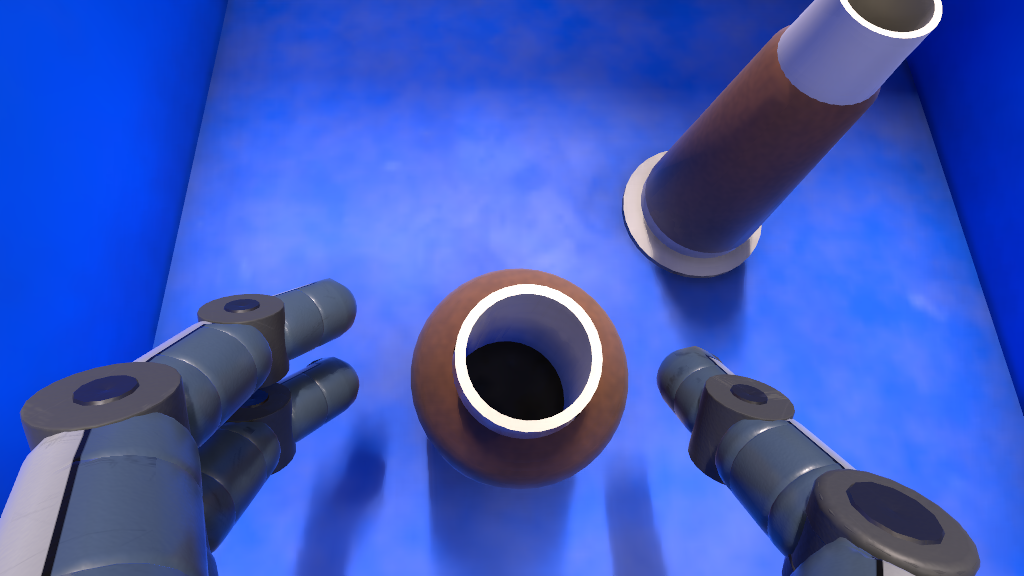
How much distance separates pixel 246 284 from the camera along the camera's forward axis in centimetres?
20.0

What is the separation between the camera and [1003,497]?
18.8cm

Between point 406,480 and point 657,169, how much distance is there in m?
0.164

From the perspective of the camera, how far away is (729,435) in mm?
96

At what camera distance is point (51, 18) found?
0.146 meters

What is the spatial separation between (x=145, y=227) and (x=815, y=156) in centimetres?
24.6

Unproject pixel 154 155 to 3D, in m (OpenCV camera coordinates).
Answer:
(-0.148, -0.055, 0.191)

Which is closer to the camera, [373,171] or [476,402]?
[476,402]

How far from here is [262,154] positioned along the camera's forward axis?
0.718 feet

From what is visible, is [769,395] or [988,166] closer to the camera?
[769,395]

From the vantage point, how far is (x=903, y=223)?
224mm

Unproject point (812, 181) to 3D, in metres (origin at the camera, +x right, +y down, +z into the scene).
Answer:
(0.149, -0.053, 0.229)

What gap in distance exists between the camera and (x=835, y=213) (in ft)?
0.735

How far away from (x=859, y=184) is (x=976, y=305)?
7.4 centimetres

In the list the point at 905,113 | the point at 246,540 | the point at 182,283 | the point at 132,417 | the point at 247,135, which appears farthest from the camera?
the point at 905,113

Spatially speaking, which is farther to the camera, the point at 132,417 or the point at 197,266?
the point at 197,266

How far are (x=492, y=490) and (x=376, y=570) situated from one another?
0.050 metres

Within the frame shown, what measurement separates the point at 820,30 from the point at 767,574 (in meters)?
0.185

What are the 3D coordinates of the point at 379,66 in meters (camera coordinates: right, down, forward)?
(-0.068, -0.114, 0.237)

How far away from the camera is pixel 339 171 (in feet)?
0.716

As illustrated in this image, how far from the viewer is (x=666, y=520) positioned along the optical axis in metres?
0.180

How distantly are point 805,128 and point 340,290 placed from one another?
0.137 m

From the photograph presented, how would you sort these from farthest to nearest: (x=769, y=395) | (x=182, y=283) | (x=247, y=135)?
1. (x=247, y=135)
2. (x=182, y=283)
3. (x=769, y=395)
